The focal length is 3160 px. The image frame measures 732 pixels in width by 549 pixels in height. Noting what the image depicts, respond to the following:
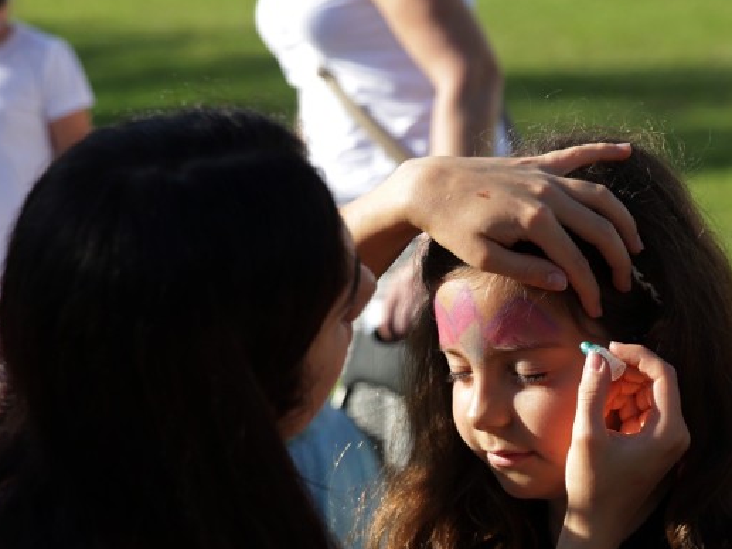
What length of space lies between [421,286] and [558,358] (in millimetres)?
458

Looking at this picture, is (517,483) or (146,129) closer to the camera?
(146,129)

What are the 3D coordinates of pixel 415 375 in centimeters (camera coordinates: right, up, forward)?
(6, -13, 410)

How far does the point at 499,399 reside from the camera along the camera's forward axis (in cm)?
367

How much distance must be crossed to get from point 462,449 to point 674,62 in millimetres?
18669

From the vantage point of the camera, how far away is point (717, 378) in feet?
12.0

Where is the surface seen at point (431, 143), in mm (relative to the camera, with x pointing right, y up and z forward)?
(119, 240, 5804)

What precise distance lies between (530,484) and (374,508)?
68 centimetres

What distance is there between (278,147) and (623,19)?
2421cm

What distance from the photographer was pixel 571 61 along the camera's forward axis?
2297 centimetres

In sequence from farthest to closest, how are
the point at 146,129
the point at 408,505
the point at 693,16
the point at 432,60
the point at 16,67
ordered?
the point at 693,16 > the point at 16,67 > the point at 432,60 > the point at 408,505 > the point at 146,129

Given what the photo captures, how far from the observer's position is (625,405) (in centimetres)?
336

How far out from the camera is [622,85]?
817 inches

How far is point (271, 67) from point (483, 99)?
1735 cm

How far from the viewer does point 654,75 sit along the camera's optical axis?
21.5 m

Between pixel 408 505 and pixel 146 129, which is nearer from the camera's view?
pixel 146 129

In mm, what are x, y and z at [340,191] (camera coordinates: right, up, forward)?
(-50, 162, 6179)

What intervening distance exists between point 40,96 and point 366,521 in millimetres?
3240

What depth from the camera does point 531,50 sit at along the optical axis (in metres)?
24.0

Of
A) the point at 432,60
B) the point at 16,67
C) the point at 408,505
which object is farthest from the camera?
the point at 16,67

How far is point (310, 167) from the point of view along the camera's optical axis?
9.52ft

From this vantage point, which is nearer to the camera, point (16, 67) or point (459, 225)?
point (459, 225)

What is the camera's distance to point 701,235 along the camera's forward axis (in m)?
3.73
